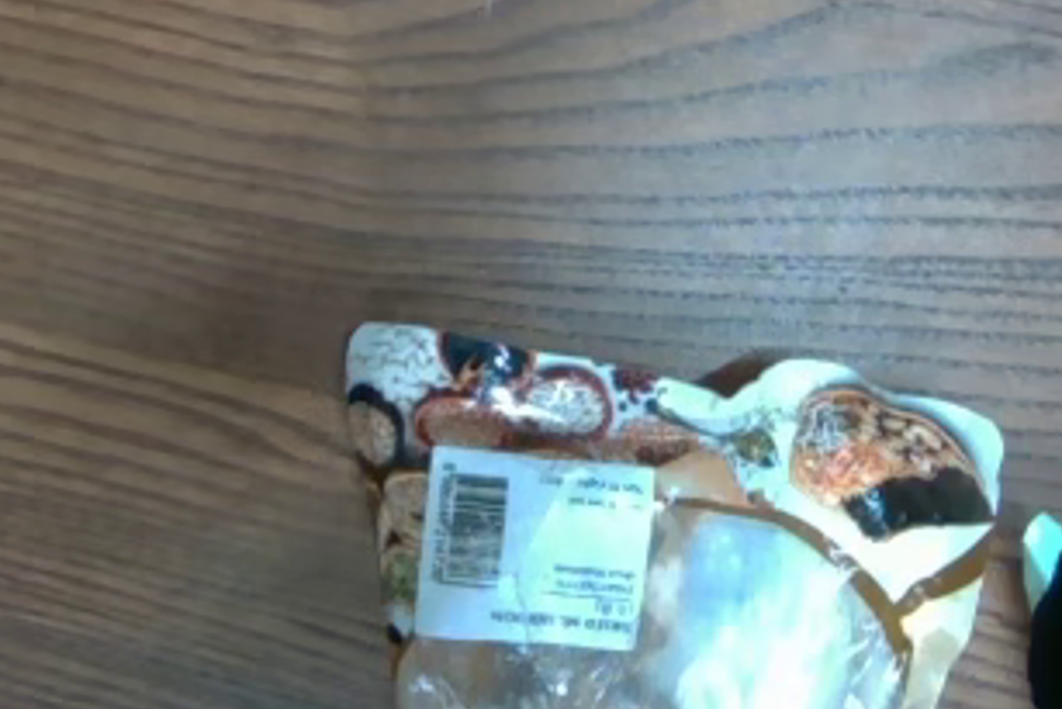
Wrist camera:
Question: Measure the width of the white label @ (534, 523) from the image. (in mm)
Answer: I'd estimate 47 millimeters.

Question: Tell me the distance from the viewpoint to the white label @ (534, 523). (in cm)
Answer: The depth is 24.0 centimeters.

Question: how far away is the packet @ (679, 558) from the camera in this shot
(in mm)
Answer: 251 millimeters, roughly.

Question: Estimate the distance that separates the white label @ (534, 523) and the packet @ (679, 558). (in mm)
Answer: roughly 36 millimeters

